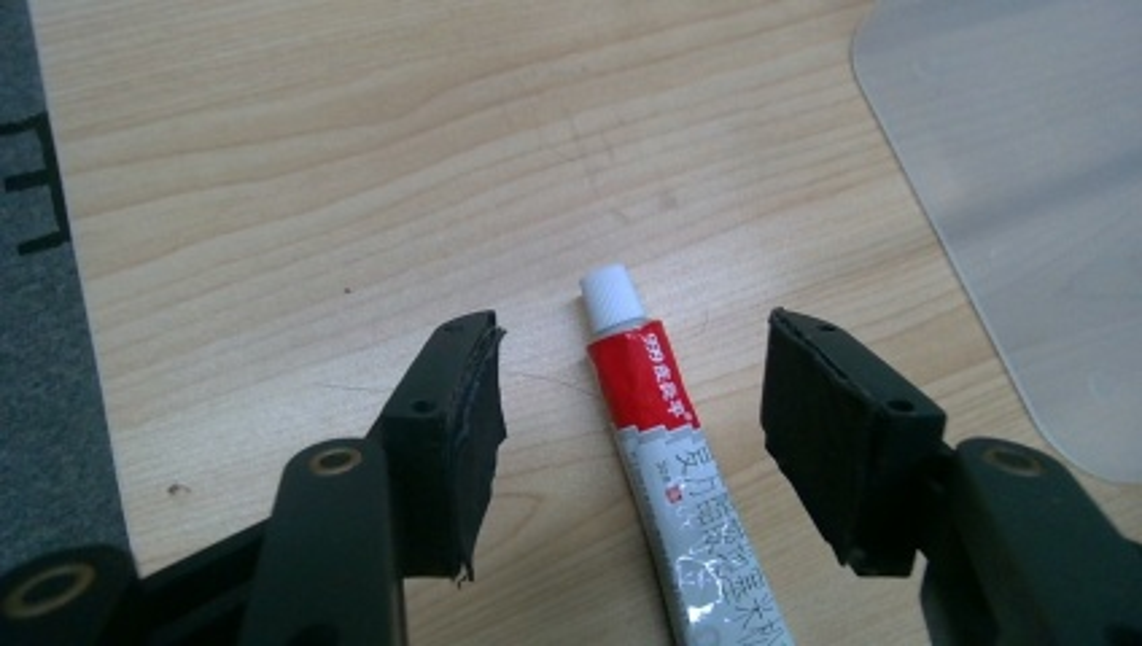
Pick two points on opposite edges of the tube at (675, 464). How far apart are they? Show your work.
Physical size ≈ 2.2 cm
Opposite edges: (629, 483), (709, 451)
Size in pixels = √((709 − 629)² + (483 − 451)²) = 86 px
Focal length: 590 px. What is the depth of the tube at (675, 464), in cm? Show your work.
Distance from the camera = focal length × physical size ÷ size in pixels = 590 × 2.2 ÷ 86 = 15.1 cm
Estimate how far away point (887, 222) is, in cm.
18.9
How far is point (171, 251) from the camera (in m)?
0.163
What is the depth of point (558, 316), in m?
0.170
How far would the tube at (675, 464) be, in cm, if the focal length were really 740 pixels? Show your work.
Distance from the camera = focal length × physical size ÷ size in pixels = 740 × 2.2 ÷ 86 = 18.9 cm
